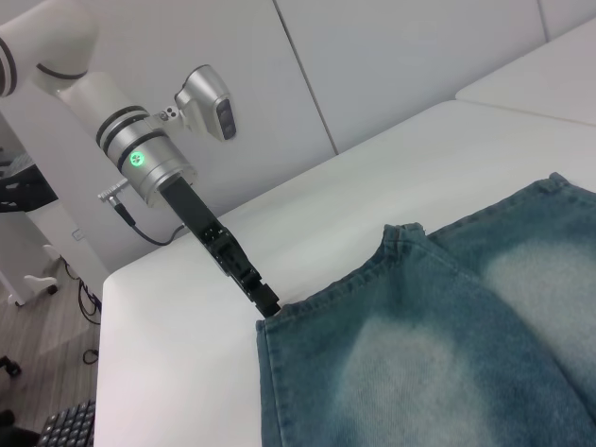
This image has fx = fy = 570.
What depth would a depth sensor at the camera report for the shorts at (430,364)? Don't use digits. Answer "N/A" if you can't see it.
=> sixteen inches
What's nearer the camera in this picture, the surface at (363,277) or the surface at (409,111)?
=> the surface at (363,277)
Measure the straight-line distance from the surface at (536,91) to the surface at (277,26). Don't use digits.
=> fourteen inches
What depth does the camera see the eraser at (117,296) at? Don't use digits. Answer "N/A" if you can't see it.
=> N/A
